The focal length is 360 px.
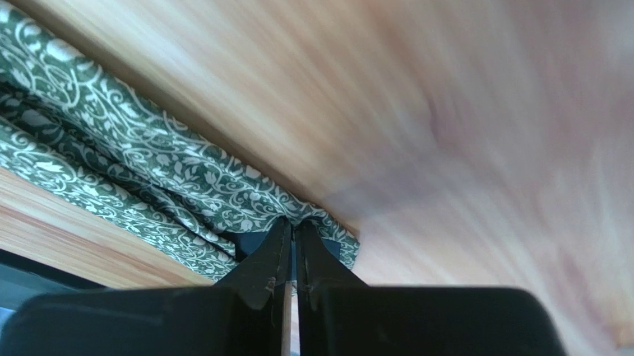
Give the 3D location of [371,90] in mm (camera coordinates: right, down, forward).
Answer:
(14, -22, 91)

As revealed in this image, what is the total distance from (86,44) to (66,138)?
0.130ft

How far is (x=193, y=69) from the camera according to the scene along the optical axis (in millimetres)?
90

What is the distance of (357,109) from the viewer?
0.317 feet

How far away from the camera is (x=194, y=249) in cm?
15.2

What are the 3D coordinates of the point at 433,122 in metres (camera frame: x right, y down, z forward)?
(0.031, -0.015, 0.098)

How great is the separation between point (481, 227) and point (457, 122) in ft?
0.190

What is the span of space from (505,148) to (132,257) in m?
0.189

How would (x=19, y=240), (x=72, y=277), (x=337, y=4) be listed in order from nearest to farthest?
(x=337, y=4) → (x=19, y=240) → (x=72, y=277)

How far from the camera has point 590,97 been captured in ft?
0.289

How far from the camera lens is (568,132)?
0.319ft

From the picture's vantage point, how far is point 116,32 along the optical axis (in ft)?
0.271

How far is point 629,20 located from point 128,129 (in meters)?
0.120

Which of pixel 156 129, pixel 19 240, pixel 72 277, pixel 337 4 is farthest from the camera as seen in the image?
pixel 72 277

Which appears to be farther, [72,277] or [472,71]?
[72,277]

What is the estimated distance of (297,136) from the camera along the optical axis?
4.21 inches

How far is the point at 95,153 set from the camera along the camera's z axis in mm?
116

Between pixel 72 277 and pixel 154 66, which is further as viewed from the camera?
pixel 72 277

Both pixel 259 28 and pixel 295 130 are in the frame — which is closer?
pixel 259 28

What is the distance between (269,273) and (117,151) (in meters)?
0.067

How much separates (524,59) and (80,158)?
0.131 m

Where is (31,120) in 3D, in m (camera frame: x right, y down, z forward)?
(-0.087, -0.018, 0.104)

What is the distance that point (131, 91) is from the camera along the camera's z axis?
3.71 inches
